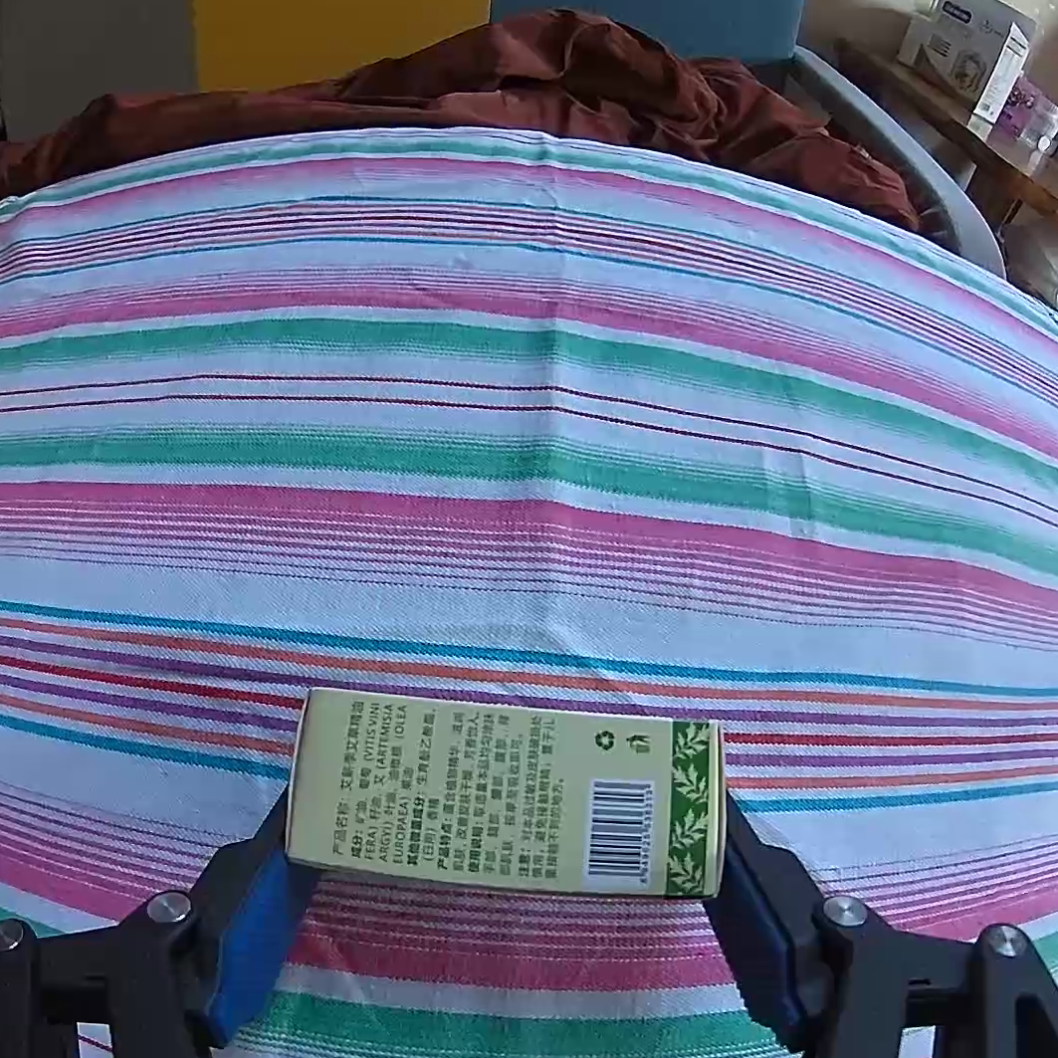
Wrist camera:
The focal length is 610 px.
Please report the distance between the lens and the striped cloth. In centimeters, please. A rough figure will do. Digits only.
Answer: 16
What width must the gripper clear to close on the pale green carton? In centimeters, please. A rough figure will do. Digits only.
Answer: 3
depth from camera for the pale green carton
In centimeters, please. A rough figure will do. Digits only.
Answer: 9
